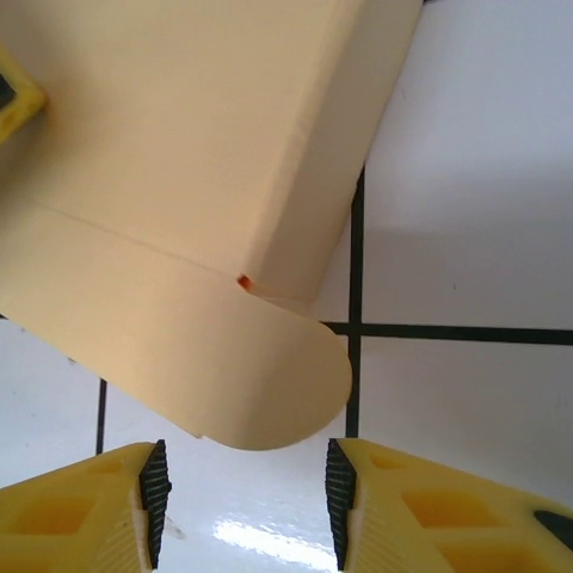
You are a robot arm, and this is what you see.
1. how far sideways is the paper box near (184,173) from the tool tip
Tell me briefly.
Estimate: 1.6 cm to the left.
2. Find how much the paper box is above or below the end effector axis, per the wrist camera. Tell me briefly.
Shift 4.5 cm up to line up.
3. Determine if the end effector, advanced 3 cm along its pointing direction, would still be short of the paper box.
Yes
